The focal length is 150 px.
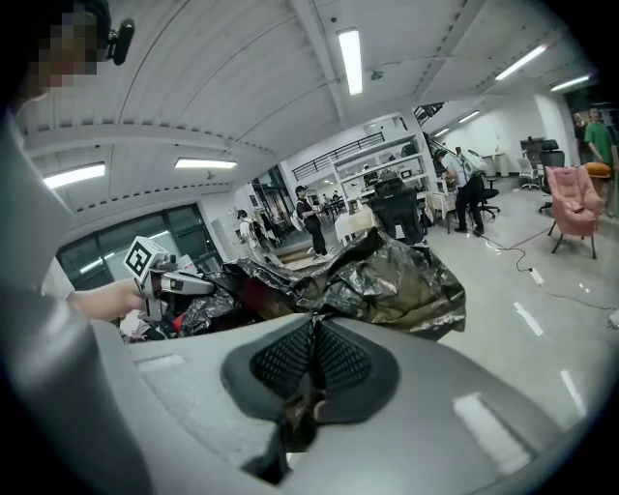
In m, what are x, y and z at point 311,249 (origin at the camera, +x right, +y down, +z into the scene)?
(-0.040, 0.113, 3.697)

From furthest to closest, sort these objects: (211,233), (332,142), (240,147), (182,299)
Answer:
1. (332,142)
2. (211,233)
3. (240,147)
4. (182,299)

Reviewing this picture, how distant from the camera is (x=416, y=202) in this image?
4.205 ft

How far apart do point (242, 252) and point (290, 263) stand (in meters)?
1.340

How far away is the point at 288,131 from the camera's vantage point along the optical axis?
2655 millimetres

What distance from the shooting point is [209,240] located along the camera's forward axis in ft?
11.909

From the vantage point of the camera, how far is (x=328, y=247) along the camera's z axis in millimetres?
3569

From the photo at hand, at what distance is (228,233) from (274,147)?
2.441 m

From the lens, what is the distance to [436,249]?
175.0 cm

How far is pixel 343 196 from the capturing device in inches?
117.45

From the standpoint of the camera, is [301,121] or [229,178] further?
[229,178]

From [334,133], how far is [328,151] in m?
5.143

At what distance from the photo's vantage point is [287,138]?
2975 mm

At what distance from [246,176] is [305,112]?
2597 mm

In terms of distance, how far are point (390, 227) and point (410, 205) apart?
14.06 inches

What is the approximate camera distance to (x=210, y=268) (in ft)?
11.949

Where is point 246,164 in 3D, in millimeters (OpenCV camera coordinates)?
(-1807, -2168, 3441)

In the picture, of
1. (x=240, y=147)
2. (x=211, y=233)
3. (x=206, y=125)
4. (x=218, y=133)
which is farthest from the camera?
(x=211, y=233)

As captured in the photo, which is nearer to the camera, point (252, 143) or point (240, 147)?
point (240, 147)

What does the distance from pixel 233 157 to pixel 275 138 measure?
1.017 m

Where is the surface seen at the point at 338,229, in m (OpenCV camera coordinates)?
(0.422, -0.263, 2.391)

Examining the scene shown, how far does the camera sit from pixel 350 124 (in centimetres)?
277.4

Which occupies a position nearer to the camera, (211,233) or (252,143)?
(252,143)
